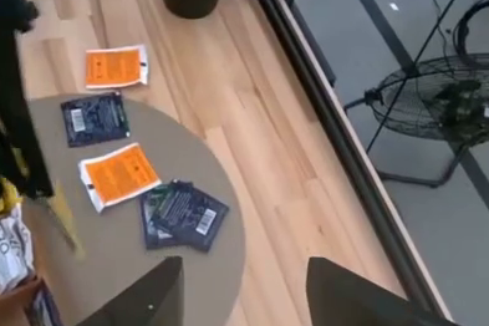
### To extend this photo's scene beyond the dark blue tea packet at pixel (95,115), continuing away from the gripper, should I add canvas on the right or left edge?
left

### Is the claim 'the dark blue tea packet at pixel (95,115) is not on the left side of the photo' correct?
no

